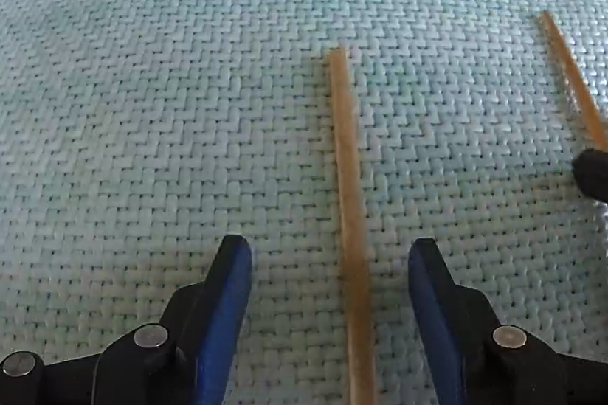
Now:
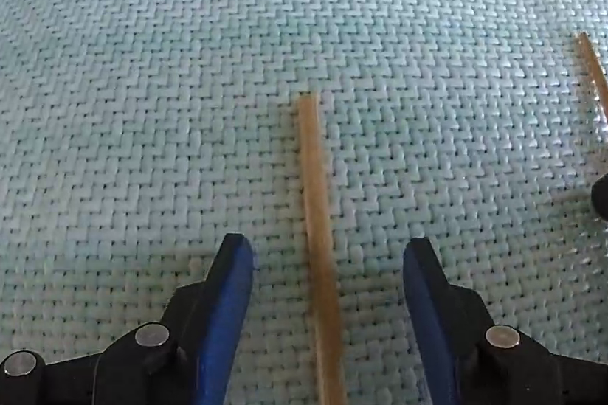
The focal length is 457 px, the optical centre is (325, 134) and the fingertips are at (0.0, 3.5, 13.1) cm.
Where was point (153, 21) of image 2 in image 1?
out of view
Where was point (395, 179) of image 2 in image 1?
[416, 122]
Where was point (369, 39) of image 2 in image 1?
[392, 7]
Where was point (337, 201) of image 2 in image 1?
[368, 145]
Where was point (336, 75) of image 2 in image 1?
[362, 35]
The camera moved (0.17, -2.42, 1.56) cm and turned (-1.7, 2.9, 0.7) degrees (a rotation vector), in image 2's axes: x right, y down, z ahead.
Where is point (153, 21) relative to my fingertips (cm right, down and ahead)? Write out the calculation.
Match in image 1: out of view, so can't triangulate
Depth: about 17.3 cm
Right of the camera: about -7.1 cm
Down from the camera: about -4.6 cm
Offset = (right, down, depth) - fingertips = (-7.1, -4.6, 17.3) - (0.0, 3.5, 13.1) = (-7.1, -8.1, 4.2) cm
Would closing now pinch that exact spot? no
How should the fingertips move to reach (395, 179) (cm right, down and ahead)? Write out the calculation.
Match in image 1: (416, 122)
Lens distortion: small
Without the rotation = (416, 122) rotated by (1.7, -2.9, -0.7) degrees = (392, 108)
Shift in y = 108 - 179 = -71 px
Pixels from centre = 108 - 134 = -26 px
Depth = (focal length * move down - pixels from centre * move ahead) / shift = (457 * (-2.42) - (-26) * 1.56) / (-71) = (-1105.94 - (-40.56)) / (-71) = -1065.38 / (-71) = 15.0 cm
Right of the camera = (x - centre x) * depth / focal length = (395 - 325) * 15.0 / 457 = 2.3 cm
Down from the camera = (y - centre y) * depth / focal length = (179 - 134) * 15.0 / 457 = 1.5 cm
Offset = (right, down, depth) - fingertips = (2.3, 1.5, 15.0) - (0.0, 3.5, 13.1) = (2.3, -2.0, 1.9) cm
Would closing now pinch that exact spot? no
